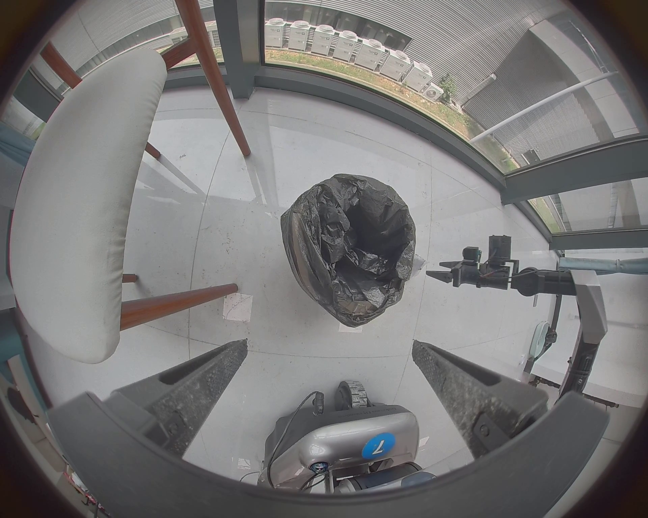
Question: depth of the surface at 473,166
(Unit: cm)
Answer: about 67.2 cm

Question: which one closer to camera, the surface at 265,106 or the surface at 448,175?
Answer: the surface at 265,106

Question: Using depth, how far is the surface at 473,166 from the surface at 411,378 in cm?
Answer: about 108.2 cm

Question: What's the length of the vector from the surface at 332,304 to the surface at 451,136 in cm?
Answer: about 93.5 cm

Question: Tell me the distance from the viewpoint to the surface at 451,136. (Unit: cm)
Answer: about 59.7 cm

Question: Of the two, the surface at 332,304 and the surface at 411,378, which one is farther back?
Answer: the surface at 411,378

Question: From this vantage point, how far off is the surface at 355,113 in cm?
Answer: about 55.6 cm

